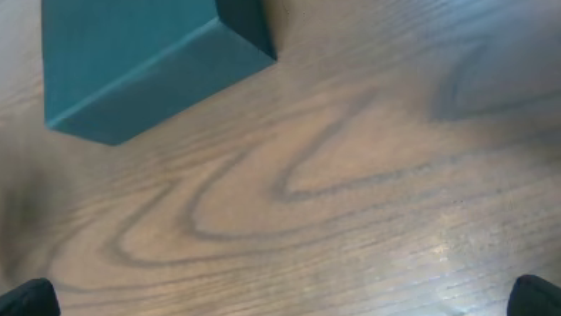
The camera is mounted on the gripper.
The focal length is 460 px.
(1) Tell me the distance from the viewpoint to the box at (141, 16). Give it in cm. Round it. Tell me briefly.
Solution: Roughly 37cm.
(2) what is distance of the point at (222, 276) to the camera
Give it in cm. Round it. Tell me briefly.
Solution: Depth: 38cm.
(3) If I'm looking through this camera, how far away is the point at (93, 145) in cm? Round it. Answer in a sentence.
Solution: The depth is 50cm.
